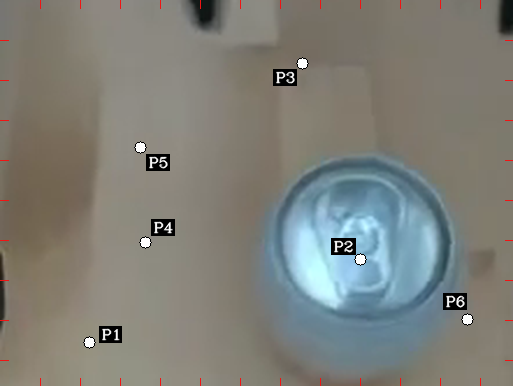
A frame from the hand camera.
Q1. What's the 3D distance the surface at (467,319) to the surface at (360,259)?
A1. 0.132 metres

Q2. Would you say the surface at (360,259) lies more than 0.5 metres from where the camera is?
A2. nope

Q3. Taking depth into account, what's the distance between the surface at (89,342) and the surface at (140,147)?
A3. 0.099 metres

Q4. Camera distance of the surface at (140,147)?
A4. 0.378 metres

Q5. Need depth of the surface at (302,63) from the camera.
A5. 0.390 metres

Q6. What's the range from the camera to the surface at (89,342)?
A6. 0.346 metres

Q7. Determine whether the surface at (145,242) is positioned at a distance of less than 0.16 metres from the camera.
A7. nope

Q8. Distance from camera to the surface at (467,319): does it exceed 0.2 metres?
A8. yep

